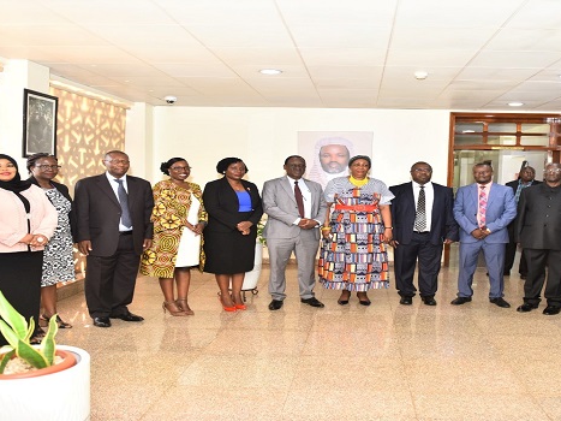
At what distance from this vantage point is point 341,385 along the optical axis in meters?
3.71

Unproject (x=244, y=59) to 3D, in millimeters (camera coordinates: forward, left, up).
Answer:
(5523, 328, 1403)

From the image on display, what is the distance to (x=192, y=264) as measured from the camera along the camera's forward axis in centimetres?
547

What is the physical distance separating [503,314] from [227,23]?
147 inches

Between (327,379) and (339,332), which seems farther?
(339,332)

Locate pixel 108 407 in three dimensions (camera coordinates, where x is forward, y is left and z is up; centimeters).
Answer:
(345, 96, -111)

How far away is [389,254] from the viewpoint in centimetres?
897

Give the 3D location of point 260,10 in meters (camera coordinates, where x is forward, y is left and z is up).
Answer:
(3.91, 0.13, 1.32)

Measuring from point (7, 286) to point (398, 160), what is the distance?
6070 millimetres

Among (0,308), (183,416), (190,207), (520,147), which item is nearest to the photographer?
(0,308)

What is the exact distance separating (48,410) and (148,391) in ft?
4.04

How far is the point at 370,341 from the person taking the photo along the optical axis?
4.70 meters

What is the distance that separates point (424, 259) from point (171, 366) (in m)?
2.89

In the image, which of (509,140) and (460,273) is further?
(509,140)

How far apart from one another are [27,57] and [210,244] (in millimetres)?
2488

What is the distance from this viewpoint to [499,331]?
4959 millimetres

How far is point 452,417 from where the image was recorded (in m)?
3.18

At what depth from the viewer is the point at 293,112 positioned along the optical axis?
356 inches

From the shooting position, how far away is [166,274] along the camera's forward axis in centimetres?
537

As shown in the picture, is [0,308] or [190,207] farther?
[190,207]

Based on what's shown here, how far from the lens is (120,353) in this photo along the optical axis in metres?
4.48

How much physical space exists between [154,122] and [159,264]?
4.51 m

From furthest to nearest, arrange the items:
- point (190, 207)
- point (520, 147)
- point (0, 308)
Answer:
point (520, 147), point (190, 207), point (0, 308)
